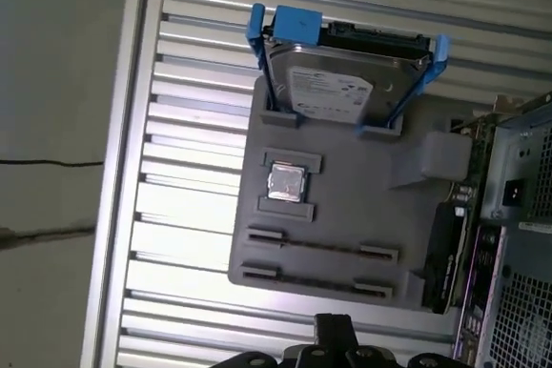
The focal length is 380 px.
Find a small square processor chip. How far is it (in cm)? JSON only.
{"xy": [287, 180], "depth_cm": 35.4}
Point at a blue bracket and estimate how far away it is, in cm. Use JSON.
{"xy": [297, 26], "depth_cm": 21.2}
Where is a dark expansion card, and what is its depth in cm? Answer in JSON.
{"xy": [443, 255], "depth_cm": 30.6}
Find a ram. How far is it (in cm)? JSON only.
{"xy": [323, 247], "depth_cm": 36.4}
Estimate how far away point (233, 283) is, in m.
0.370
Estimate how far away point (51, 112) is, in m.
1.141
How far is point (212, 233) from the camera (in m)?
0.374
